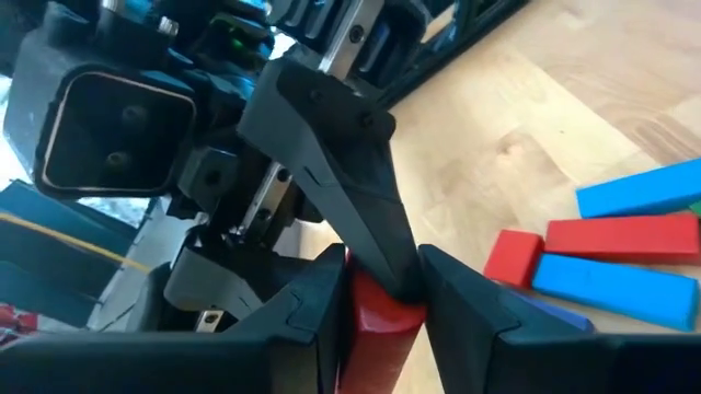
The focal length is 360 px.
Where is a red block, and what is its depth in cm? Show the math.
Pixel: (641, 240)
Edges: (623, 217), (623, 262)
Size in the image = 262 - 217 = 45 px
Physical size ~ 2.7 cm
Distance from the camera = focal length * physical size / size in the image = 360 * 2.7 / 45 = 21.6 cm
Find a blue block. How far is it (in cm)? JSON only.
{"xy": [653, 296], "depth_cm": 18.1}
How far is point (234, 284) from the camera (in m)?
0.129
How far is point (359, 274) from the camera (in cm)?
9.8
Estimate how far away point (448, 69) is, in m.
0.490
